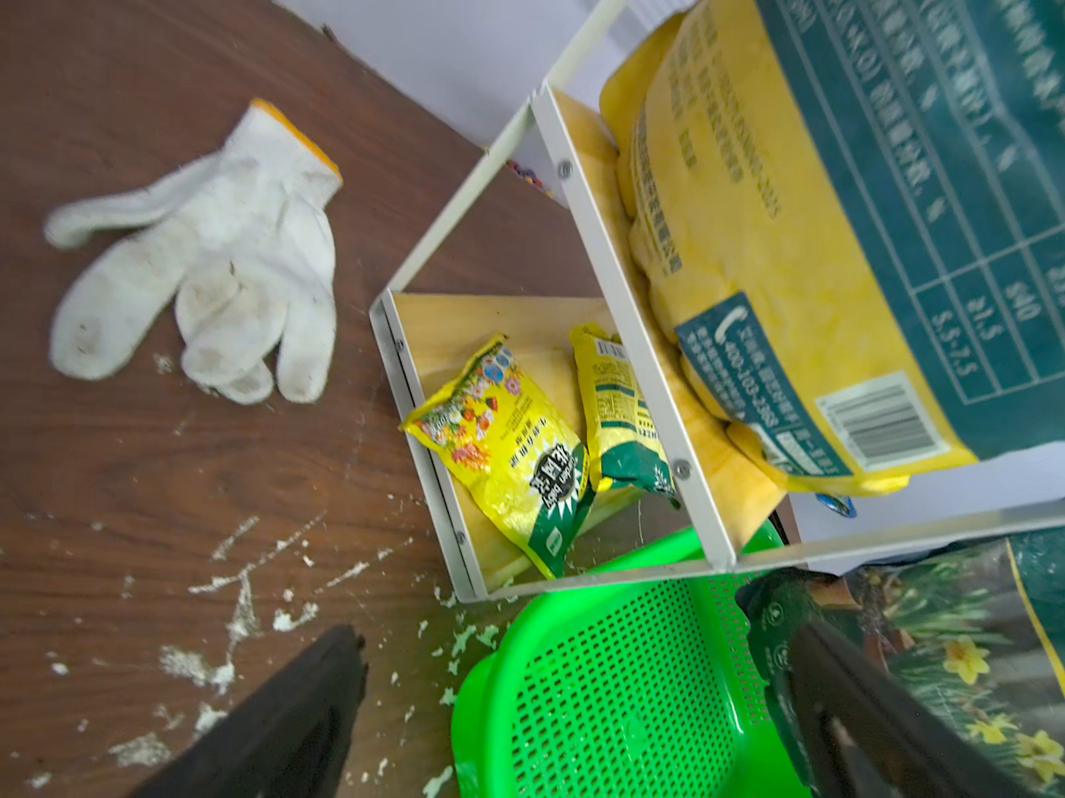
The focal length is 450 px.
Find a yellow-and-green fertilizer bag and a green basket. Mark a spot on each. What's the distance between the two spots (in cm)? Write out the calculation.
Yellow-and-green fertilizer bag: pixel (490, 422), depth ≈ 29.3 cm
Green basket: pixel (614, 699), depth ≈ 35.0 cm
Offset in the image plane ≈ 22.4 cm
Depth offset = 35.0 − 29.3 = 5.7 cm
Distance = √(offset in the image plane² + depth offset²) = √(22.4² + 5.7²) = 23.1 cm
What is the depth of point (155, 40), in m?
0.289
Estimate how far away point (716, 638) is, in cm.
44.6
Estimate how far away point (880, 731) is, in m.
0.070
